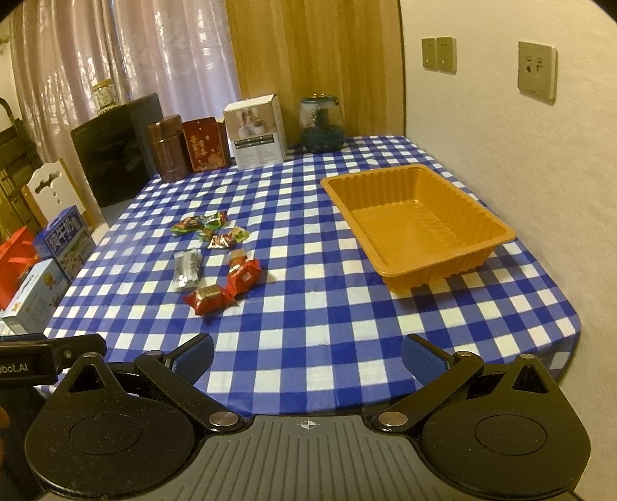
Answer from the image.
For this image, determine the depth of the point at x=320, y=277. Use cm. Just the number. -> 39.2
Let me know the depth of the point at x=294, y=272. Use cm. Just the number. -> 40.6
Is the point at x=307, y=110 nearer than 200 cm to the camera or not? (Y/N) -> Y
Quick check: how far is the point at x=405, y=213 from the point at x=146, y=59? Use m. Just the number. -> 1.730
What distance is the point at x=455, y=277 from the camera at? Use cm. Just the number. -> 35.5
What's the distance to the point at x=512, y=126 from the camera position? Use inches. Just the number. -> 13.6
